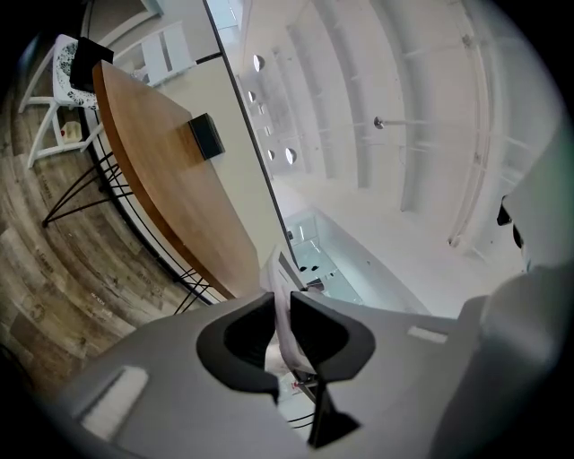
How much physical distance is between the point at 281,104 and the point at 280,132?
0.99 meters

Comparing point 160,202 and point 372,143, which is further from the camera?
point 372,143

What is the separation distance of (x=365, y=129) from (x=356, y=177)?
1.31 meters

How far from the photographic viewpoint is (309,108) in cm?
321.7

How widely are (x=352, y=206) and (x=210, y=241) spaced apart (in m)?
3.41

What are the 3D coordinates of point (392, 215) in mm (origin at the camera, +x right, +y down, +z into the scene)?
(2275, -252, 2451)

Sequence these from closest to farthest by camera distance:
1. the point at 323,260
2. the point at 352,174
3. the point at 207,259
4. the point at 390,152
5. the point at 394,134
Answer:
the point at 207,259, the point at 394,134, the point at 390,152, the point at 352,174, the point at 323,260

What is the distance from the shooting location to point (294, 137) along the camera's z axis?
14.068 ft

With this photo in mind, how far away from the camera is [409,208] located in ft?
7.61

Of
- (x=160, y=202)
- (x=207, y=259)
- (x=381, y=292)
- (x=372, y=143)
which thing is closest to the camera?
(x=160, y=202)

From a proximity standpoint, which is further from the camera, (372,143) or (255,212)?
(372,143)

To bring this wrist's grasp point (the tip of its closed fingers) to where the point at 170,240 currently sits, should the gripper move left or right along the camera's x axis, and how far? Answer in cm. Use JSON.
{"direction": "left", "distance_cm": 23.8}

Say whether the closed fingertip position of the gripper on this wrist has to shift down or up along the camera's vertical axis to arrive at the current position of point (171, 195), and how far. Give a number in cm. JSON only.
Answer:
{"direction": "up", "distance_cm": 12.4}

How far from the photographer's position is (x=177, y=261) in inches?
34.24

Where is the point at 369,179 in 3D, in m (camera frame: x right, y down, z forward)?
(2.171, -1.246, 3.102)

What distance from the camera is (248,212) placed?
87.9cm

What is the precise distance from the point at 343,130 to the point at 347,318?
4.08m

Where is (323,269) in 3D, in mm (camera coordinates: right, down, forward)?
(1197, 1346, 4131)

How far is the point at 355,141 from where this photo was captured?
279.8 cm

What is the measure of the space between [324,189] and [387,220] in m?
2.16

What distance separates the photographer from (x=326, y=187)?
4.14 m

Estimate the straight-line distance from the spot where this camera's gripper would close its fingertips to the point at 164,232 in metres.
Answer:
0.27

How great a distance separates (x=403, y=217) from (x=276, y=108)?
5.03 meters

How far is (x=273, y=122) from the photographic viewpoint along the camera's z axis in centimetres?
422.1

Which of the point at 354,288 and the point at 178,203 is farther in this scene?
the point at 354,288

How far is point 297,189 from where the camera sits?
4.64 meters

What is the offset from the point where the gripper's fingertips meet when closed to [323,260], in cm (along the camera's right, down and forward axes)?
(123.9, 104.9, 423.1)
